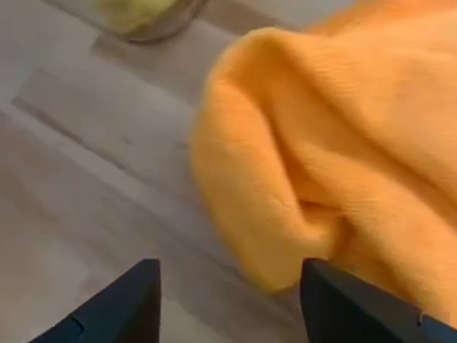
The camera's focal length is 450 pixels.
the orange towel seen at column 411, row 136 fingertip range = 9 cm.
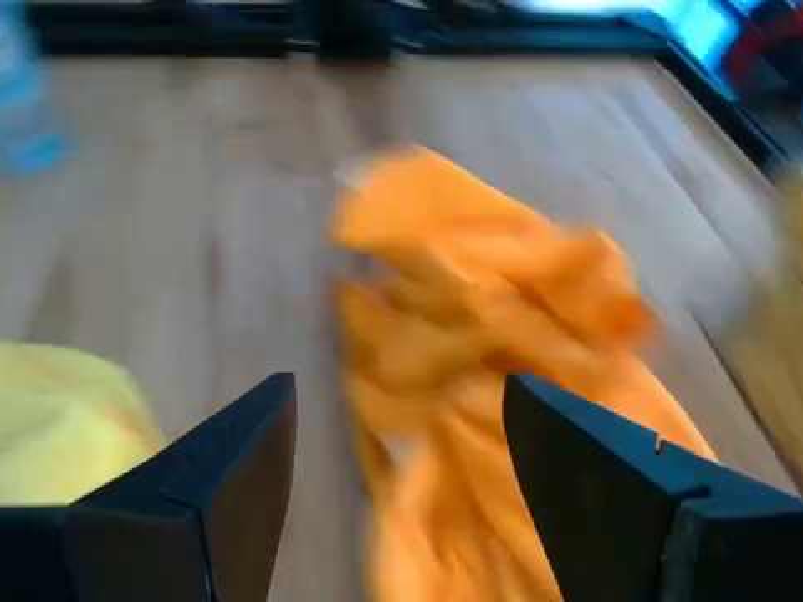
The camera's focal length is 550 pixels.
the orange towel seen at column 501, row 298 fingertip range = 17 cm.
